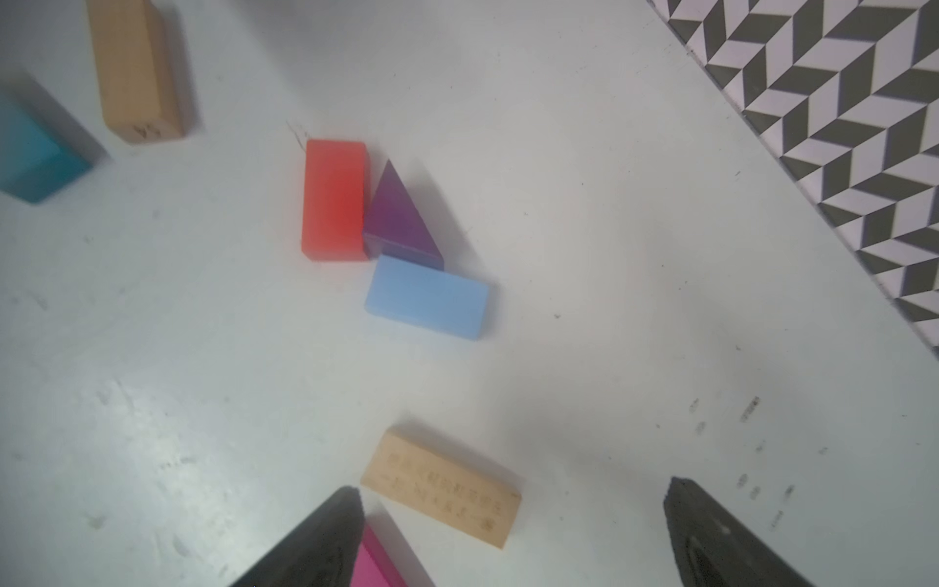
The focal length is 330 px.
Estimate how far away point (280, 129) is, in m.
0.188
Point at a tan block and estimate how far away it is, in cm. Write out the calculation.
Pixel: (409, 473)
Opposite edges: (373, 456), (513, 522)
Size in the image = sqrt((513 - 373)**2 + (522 - 456)**2) = 155 px
Real size ~ 7.5 cm
Distance from the camera = focal length * real size / size in the image = 330 * 7.5 / 155 = 16.0 cm
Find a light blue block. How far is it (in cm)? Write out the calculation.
Pixel: (415, 294)
Opposite edges: (371, 282), (483, 314)
Size in the image = sqrt((483 - 371)**2 + (314 - 282)**2) = 116 px
Real size ~ 5.9 cm
Distance from the camera = focal length * real size / size in the image = 330 * 5.9 / 116 = 16.8 cm
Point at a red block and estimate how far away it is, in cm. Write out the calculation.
Pixel: (337, 160)
Opposite edges: (334, 260), (336, 140)
Size in the image = sqrt((336 - 334)**2 + (260 - 140)**2) = 120 px
Real size ~ 5.9 cm
Distance from the camera = focal length * real size / size in the image = 330 * 5.9 / 120 = 16.2 cm
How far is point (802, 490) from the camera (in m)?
0.205
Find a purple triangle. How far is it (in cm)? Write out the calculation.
Pixel: (396, 233)
Opposite edges: (366, 242), (419, 213)
Size in the image = sqrt((419 - 366)**2 + (242 - 213)**2) = 60 px
Real size ~ 3.1 cm
Distance from the camera = focal length * real size / size in the image = 330 * 3.1 / 60 = 17.1 cm
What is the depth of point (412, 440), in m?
0.168
